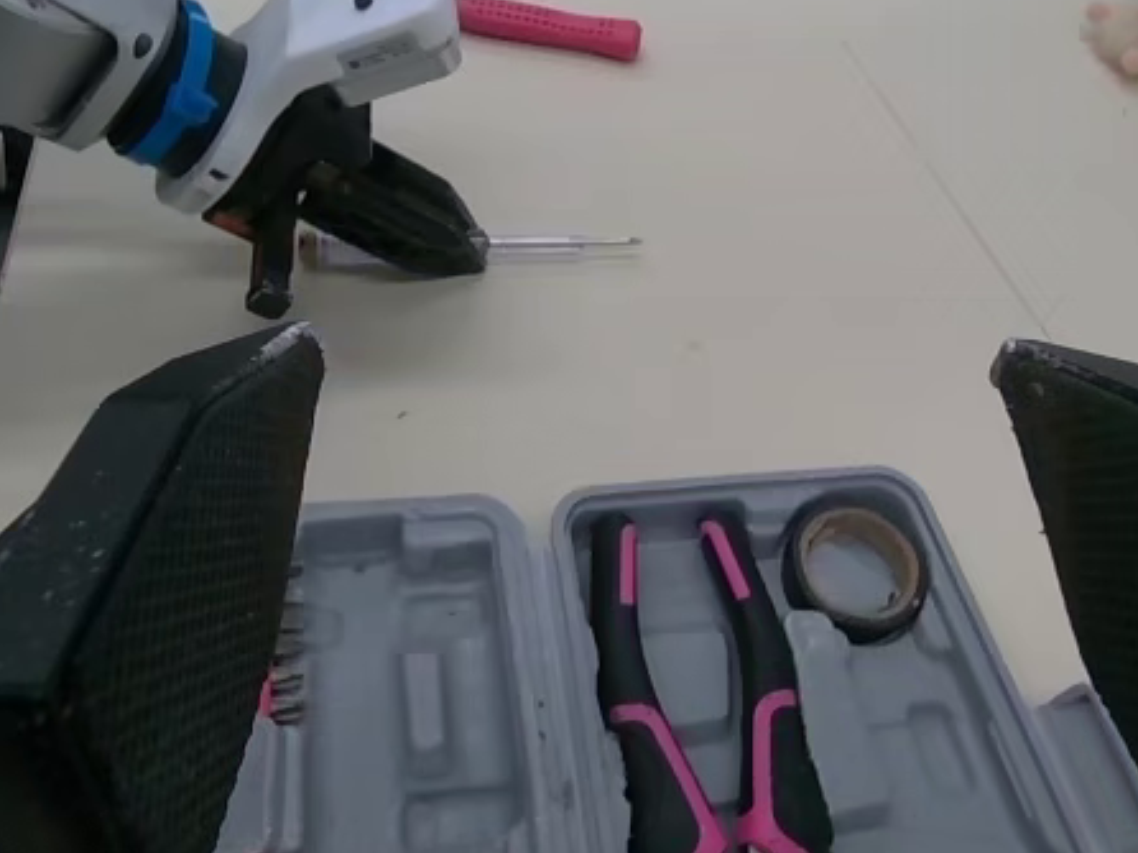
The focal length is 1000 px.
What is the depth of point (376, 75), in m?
0.295
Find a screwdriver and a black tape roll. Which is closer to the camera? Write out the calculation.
Screwdriver: pixel (320, 249), depth ≈ 37.6 cm
Black tape roll: pixel (825, 522), depth ≈ 30.2 cm
Depths: 30.2 < 37.6
Closer to the camera: black tape roll
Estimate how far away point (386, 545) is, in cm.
28.2
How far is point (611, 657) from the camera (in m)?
0.263
